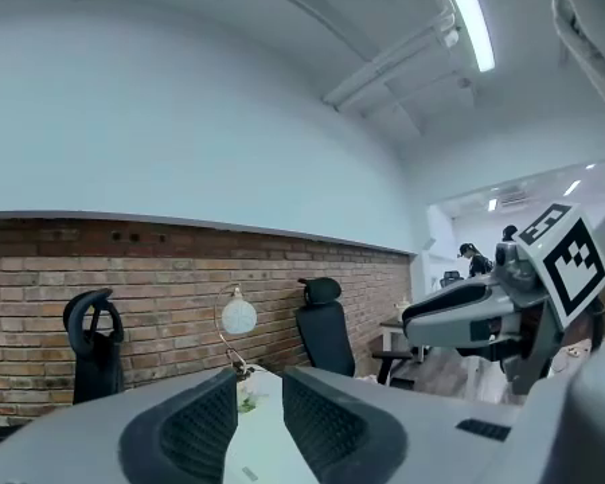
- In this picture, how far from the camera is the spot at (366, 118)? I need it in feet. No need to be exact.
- I'd estimate 8 ft.
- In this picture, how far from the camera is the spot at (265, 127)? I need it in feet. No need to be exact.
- I'd estimate 4 ft.
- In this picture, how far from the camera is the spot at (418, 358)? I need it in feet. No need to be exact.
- I'd estimate 7 ft.
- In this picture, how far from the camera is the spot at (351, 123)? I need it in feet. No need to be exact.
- I'd estimate 7 ft.
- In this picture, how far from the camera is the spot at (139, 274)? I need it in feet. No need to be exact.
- I'd estimate 2 ft.
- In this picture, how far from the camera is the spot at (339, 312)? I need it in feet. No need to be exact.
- I'd estimate 4 ft.
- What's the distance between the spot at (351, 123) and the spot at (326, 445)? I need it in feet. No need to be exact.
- approx 8 ft
